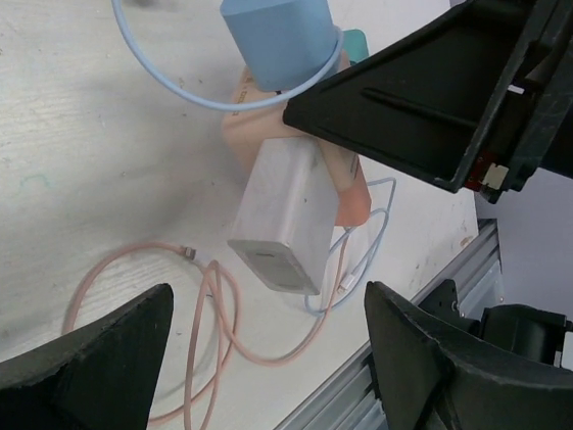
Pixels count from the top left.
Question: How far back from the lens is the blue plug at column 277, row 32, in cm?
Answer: 16.3 cm

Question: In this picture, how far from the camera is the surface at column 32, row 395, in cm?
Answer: 6.5 cm

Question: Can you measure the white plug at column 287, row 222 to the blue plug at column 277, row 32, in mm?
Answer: 78 mm

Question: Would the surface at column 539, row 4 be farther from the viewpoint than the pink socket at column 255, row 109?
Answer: No

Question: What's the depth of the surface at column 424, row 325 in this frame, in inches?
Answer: 3.9 in

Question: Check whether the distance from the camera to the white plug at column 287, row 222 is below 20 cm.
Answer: Yes

